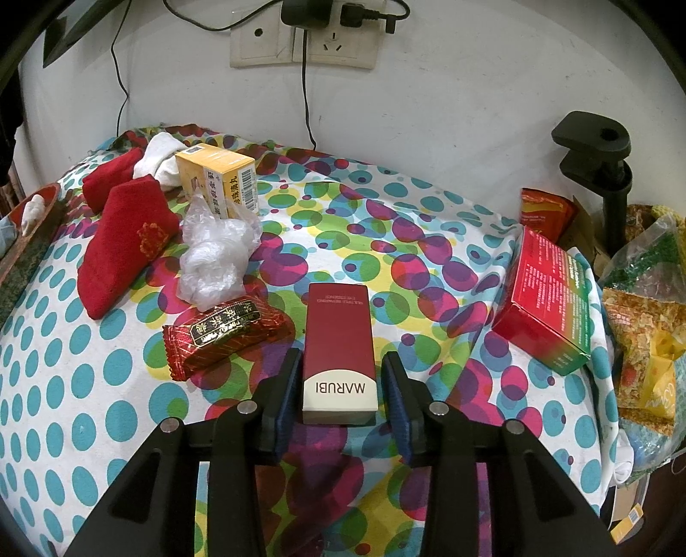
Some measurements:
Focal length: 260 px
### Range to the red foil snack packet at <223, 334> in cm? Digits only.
11.3

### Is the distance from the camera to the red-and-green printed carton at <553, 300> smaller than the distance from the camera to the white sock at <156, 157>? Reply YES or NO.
YES

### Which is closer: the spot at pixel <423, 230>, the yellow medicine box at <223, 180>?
yellow medicine box at <223, 180>

